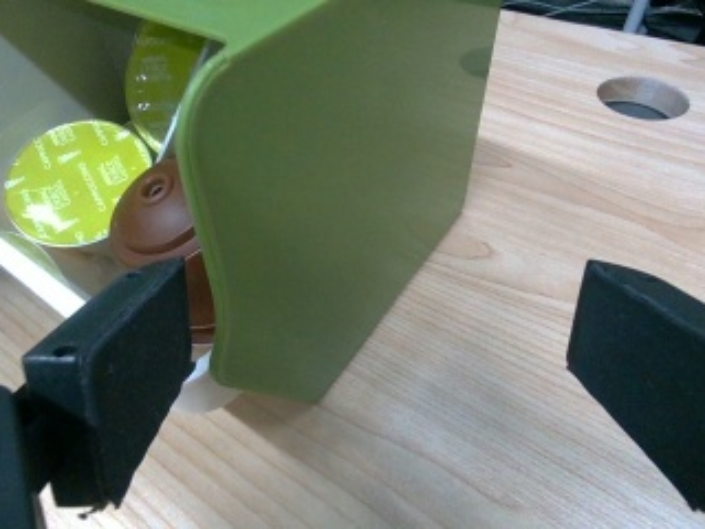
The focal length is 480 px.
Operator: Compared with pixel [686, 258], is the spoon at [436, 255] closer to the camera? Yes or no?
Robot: Not in view
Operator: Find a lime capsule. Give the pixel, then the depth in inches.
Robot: [71, 181], 6.7 in
